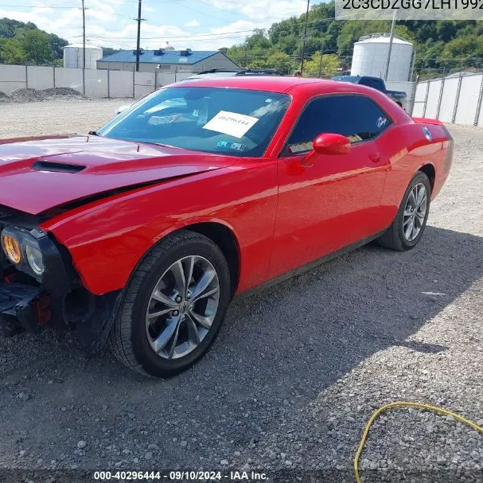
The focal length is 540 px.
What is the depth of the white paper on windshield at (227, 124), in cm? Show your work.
Opposite edges: (202, 128), (258, 119)
Physical size ≈ 38.8 cm
Size in pixels = √((258 - 202)² + (128 - 119)²) = 57 px
Distance = focal length × physical size / size in pixels = 540 × 38.8 / 57 = 367.6 cm
